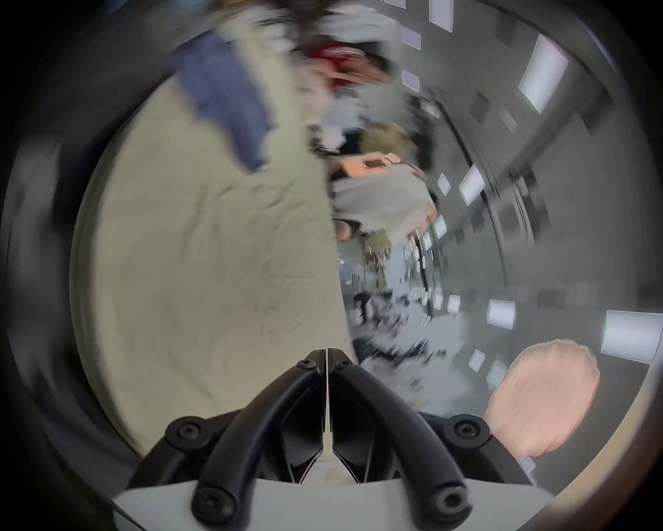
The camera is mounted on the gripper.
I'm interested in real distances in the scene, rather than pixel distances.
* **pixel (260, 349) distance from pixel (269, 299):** 121 mm.
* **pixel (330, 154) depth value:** 1185 mm.
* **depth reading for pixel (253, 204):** 423 mm.
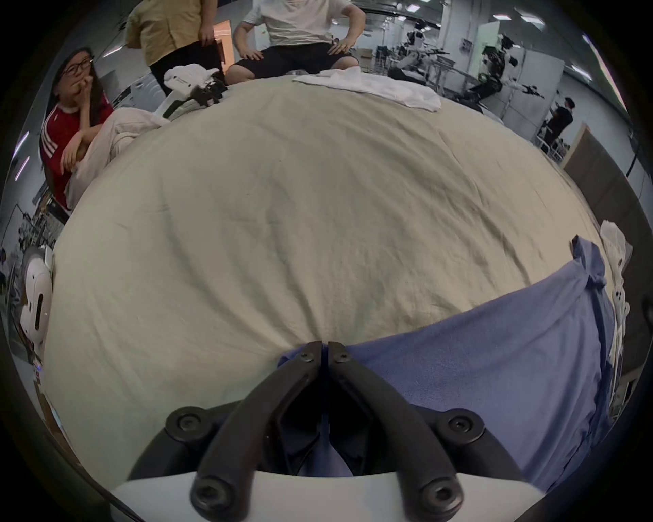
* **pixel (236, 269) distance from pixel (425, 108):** 479 mm.
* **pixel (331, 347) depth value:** 98 mm.
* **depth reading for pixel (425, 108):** 302 mm.
